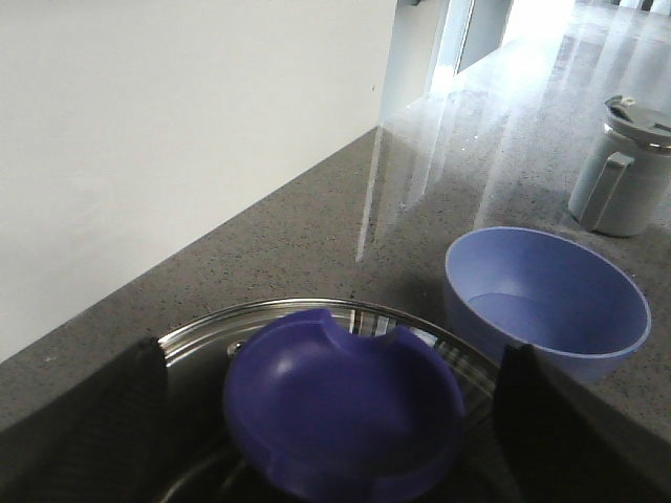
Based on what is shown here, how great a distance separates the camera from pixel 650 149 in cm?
52.3

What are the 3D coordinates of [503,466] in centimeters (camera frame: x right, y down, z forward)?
(5.1, 7.2, 16.0)

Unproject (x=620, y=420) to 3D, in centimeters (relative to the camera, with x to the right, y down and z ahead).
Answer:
(4.4, 2.9, 8.1)

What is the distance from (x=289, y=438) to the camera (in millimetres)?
127

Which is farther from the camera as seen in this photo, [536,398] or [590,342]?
[590,342]

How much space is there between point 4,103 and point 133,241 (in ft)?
0.505

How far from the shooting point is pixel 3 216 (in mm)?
317

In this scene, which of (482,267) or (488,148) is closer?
(482,267)

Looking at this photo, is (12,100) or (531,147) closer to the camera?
(12,100)

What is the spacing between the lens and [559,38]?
54.11 inches

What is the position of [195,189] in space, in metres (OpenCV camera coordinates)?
(-0.126, -0.037, 0.465)

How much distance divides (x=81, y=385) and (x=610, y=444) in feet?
0.272

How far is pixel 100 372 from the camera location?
91mm

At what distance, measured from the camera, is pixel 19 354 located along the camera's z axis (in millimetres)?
360

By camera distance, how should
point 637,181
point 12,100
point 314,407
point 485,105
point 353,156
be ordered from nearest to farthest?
point 314,407 → point 12,100 → point 637,181 → point 353,156 → point 485,105

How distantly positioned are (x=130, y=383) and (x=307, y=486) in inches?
2.01

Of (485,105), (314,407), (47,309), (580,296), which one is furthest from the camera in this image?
(485,105)

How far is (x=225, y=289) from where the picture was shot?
43.8cm

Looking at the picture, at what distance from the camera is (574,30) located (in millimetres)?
1473

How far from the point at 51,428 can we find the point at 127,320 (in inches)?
13.53

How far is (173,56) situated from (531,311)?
0.356 metres

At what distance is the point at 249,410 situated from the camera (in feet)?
0.426

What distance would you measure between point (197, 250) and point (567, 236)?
394mm
